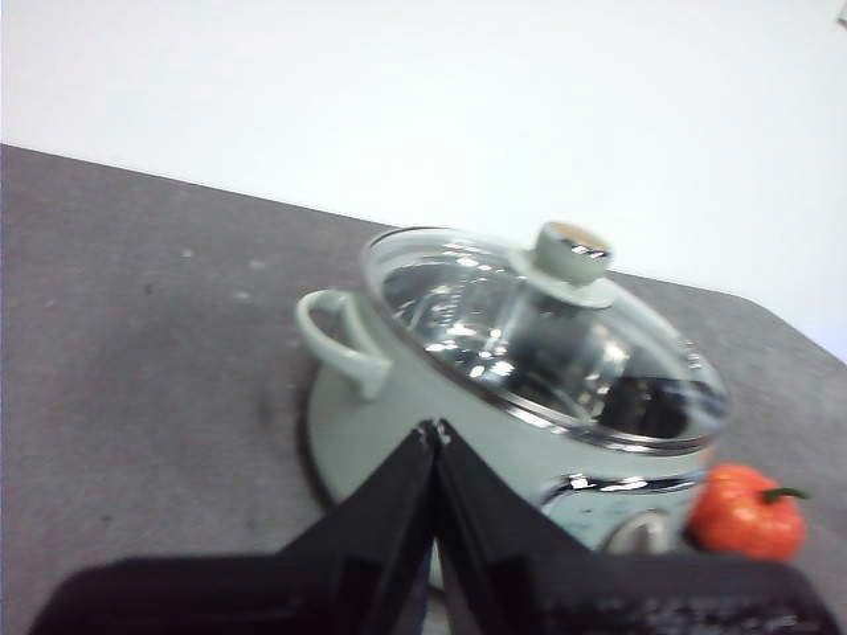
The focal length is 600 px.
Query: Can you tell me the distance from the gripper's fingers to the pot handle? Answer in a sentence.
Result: The Euclidean distance from the gripper fingertips to the pot handle is 17.4cm.
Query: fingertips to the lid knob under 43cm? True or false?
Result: true
